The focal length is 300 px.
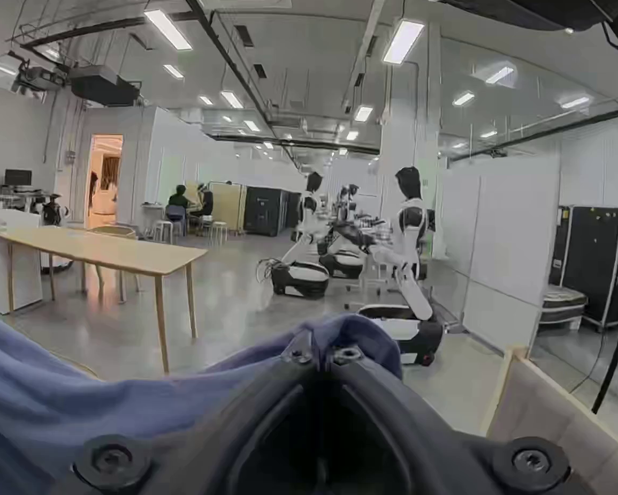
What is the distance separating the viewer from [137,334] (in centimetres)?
226.6

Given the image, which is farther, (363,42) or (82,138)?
(82,138)

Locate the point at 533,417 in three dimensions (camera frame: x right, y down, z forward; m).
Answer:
(0.580, 0.475, 0.584)

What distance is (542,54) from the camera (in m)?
4.488

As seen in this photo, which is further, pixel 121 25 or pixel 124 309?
pixel 121 25

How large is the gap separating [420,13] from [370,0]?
1.077 meters

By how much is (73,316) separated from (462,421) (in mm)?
3164

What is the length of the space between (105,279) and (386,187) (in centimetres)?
486.9

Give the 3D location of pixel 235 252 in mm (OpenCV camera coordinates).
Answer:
(-1523, 122, 6167)

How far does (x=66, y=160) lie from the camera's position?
19.103 ft

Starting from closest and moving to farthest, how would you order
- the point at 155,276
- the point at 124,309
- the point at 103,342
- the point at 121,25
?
the point at 155,276, the point at 103,342, the point at 124,309, the point at 121,25

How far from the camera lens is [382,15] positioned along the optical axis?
4741mm

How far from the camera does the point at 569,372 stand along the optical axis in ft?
6.044

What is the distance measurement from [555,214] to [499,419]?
5.846ft

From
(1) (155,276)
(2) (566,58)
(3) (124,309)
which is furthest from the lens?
(2) (566,58)

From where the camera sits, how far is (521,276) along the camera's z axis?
6.930ft

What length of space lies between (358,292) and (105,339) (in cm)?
314.4

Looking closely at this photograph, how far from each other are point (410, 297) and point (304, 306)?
1.513m

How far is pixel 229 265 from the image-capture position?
501.1 centimetres

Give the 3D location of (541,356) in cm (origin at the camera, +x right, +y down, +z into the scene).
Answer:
(215.5, 111.1, 221.6)

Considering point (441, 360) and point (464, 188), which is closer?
point (441, 360)

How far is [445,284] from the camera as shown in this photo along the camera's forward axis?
3.296m

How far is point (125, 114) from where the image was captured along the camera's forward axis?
239.16 inches
